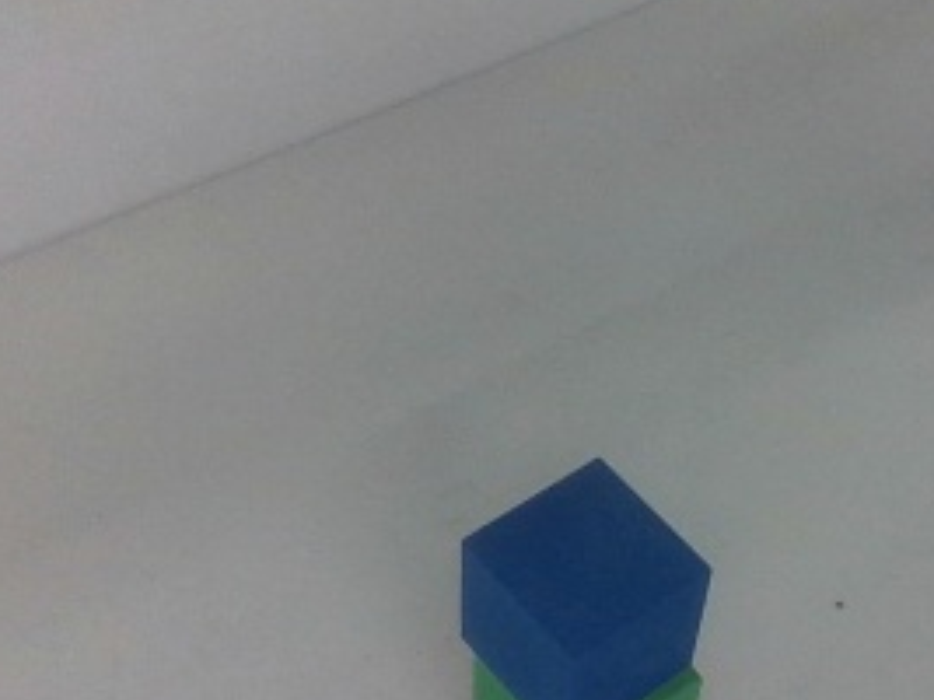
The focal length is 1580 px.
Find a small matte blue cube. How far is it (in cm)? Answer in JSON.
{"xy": [582, 572], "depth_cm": 42.3}
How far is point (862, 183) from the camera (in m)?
0.78
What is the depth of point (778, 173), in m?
0.78
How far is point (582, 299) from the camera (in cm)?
71.9
